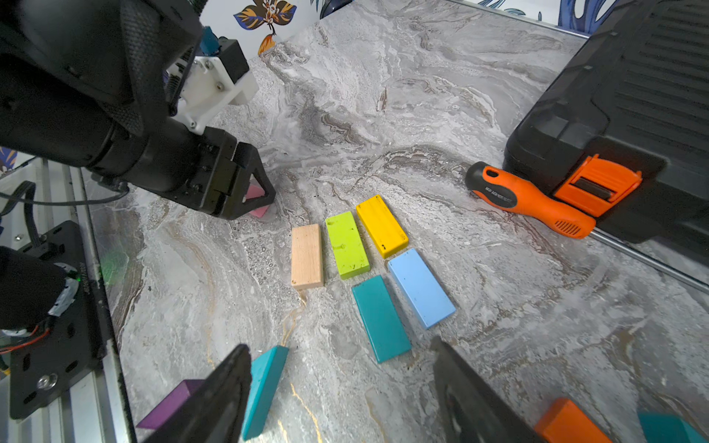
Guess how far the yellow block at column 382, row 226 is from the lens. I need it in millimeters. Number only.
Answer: 250
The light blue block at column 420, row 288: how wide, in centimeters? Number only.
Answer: 2.9
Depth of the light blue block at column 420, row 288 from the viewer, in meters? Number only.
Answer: 0.214
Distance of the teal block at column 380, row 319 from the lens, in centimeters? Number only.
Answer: 20.6
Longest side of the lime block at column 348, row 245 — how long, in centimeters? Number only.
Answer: 6.2
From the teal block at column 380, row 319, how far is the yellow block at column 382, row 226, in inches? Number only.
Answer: 3.3
